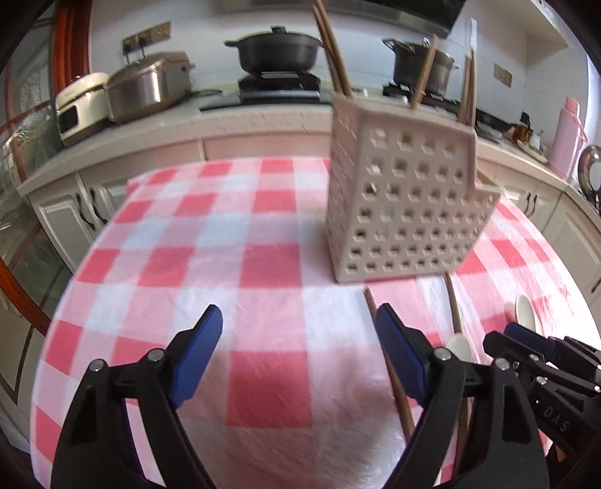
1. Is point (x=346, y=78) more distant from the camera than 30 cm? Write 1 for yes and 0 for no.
0
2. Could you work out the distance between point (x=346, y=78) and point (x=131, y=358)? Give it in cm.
Best guess: 28.8 cm.
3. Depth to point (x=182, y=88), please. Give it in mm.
It's 566 mm away.
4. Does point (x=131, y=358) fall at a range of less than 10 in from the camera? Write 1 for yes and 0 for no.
1
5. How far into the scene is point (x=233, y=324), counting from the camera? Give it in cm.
I'd estimate 17.3 cm.
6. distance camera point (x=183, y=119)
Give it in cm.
Depth: 35.5 cm.
